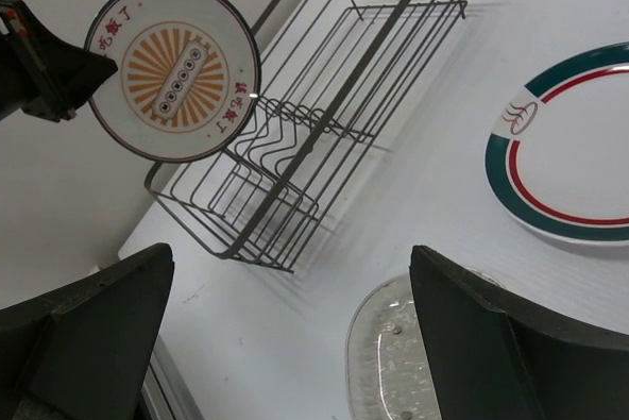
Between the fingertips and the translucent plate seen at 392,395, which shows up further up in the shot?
The fingertips.

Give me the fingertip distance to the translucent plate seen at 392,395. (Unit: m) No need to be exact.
Roughly 0.24 m.

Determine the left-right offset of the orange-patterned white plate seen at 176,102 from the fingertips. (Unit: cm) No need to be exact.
14 cm left.

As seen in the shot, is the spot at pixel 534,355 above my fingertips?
No.

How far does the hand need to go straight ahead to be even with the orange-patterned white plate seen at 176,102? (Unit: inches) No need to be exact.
Roughly 12 in.

